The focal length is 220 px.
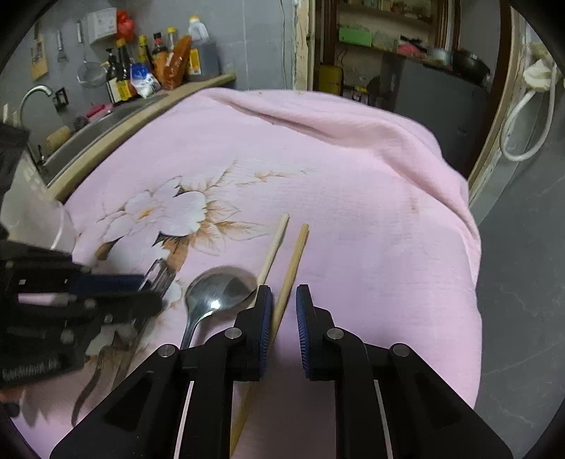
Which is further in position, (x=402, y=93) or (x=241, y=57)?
(x=402, y=93)

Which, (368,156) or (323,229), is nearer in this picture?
(323,229)

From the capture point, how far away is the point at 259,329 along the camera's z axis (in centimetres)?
8.2

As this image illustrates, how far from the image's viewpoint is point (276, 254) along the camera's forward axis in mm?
141

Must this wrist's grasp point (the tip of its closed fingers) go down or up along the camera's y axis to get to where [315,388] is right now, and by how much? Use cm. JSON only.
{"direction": "down", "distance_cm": 4.0}

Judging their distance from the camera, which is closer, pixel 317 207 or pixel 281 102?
pixel 317 207

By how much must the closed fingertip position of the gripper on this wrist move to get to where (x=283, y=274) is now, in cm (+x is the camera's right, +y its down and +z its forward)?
(0.1, -1.3, 0.2)

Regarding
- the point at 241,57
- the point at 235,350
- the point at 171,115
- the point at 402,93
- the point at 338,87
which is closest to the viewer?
the point at 235,350

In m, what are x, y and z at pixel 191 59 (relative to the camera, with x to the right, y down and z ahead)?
(-0.280, -0.557, 0.472)

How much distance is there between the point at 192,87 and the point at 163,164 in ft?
1.511

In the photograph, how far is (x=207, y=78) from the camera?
535 mm

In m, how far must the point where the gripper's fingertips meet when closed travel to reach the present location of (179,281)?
0.068

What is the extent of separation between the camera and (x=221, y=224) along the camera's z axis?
0.160 meters

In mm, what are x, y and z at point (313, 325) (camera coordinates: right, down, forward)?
(14, 38, 85)

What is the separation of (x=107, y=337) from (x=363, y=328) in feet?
0.532

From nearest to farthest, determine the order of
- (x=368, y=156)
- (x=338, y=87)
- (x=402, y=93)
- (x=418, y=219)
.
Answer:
(x=418, y=219) → (x=368, y=156) → (x=402, y=93) → (x=338, y=87)

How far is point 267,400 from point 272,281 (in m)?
0.070

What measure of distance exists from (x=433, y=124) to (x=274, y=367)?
3.776ft

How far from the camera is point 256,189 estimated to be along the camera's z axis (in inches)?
7.12

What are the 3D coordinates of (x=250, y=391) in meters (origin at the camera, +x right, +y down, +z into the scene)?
(-0.015, 0.079, 0.089)

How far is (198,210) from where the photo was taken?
16.7 centimetres

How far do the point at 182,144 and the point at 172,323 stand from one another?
21.7 cm

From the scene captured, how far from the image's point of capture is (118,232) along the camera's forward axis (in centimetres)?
15.4

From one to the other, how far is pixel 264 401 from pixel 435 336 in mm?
102

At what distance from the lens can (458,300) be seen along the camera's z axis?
0.340 feet

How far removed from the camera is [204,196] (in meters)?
0.177

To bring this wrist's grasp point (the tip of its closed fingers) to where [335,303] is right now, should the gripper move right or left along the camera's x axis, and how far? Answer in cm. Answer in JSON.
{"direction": "right", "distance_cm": 3.0}
